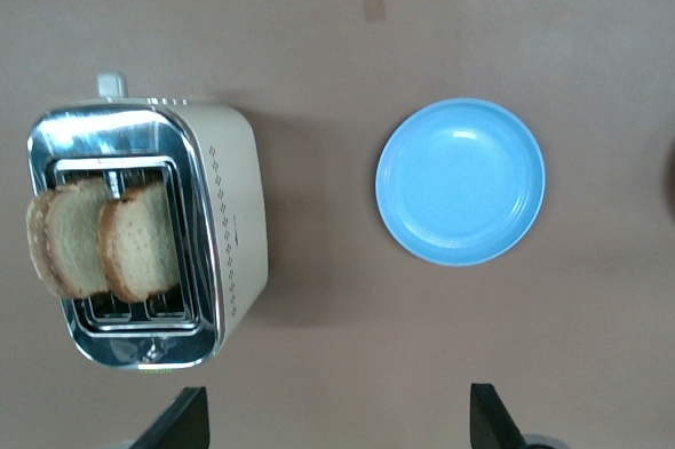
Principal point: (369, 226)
State the position of the bread slice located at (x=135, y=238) relative to the fingertips of the gripper as x, y, z values in m, with the camera axes being x right, y down, z forward. -> (-0.188, -0.052, 0.208)
Locate the toaster relative to the gripper fingertips. Express the answer as x, y, z in m on the camera axes x right, y down, z forward. -> (-0.137, -0.130, 0.208)
